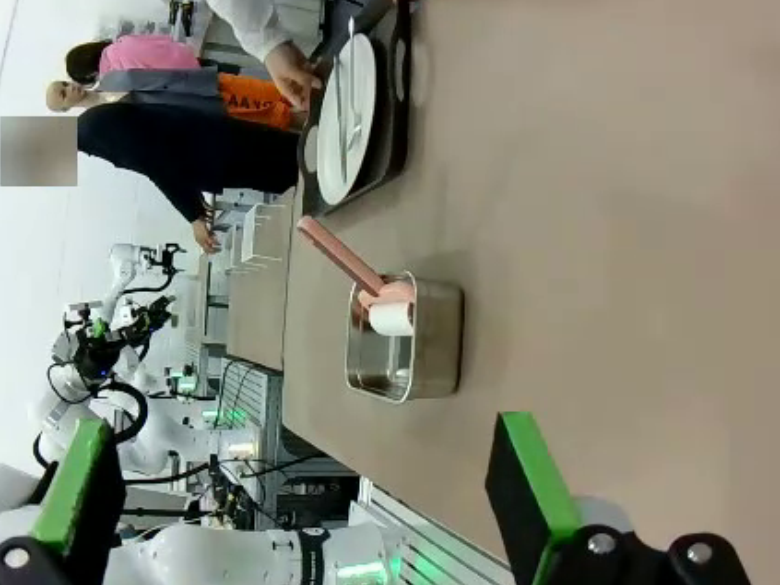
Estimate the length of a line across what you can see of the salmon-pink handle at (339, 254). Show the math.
Actual size ≈ 10.8 cm
Opposite edges: (300, 219), (380, 290)
Size in pixels = √((380 - 300)² + (290 - 219)²) = 107 px
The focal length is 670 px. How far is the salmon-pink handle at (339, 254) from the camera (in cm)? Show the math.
Depth = focal length · actual size / size in pixels = 670 · 10.8 / 107 = 67.6 cm
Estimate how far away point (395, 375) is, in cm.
75.7
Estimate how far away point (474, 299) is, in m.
0.615
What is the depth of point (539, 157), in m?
0.533
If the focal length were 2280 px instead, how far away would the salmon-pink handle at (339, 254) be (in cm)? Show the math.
Depth = focal length · actual size / size in pixels = 2280 · 10.8 / 107 = 230.1 cm
